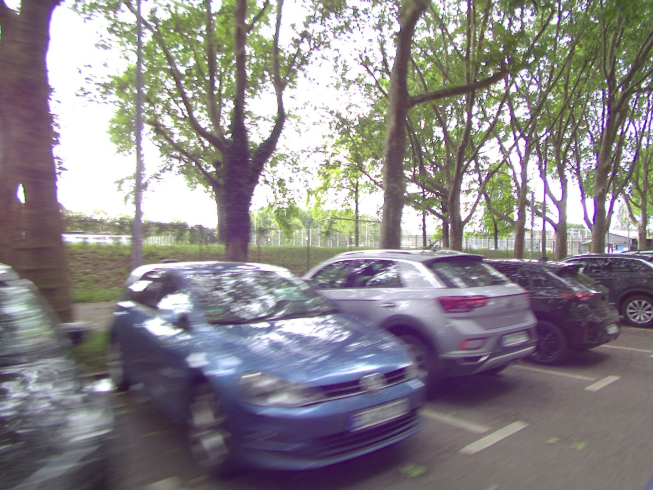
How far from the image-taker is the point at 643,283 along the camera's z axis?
9.78 m

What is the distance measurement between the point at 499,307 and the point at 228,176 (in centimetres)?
1249

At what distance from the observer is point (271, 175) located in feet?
113

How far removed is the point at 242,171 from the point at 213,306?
10804mm

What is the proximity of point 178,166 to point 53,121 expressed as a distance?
87.3 ft

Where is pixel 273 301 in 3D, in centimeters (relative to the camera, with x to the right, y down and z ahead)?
(-57, 58, 478)

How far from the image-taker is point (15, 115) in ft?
19.1

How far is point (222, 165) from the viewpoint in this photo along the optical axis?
1617 centimetres

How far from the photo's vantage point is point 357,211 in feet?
128

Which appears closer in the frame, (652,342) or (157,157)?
(652,342)

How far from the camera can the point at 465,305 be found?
4.65m

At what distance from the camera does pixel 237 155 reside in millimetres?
15846

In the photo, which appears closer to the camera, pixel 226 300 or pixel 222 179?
pixel 226 300

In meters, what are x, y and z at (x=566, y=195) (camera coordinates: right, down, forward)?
(17.57, -3.47, 34.07)

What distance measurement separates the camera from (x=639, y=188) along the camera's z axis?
194ft

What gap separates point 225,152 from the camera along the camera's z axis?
16.1 meters

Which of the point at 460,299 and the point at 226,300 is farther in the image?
the point at 226,300

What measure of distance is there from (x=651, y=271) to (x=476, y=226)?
142 ft

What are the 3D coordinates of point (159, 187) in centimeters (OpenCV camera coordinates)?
(-1223, -401, 3264)

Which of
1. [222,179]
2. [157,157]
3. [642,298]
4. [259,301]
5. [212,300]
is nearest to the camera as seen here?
[259,301]

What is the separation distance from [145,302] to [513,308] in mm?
3889

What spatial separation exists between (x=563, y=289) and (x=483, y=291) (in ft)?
8.03

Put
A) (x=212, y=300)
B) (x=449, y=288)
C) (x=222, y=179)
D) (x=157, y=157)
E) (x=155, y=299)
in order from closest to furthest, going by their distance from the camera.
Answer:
(x=155, y=299) < (x=449, y=288) < (x=212, y=300) < (x=222, y=179) < (x=157, y=157)
